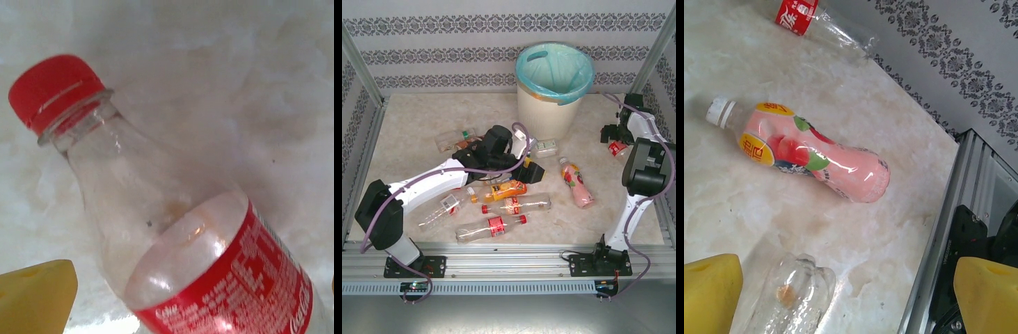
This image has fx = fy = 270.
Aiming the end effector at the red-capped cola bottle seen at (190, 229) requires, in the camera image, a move up.
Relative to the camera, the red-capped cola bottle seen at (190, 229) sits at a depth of 9cm.
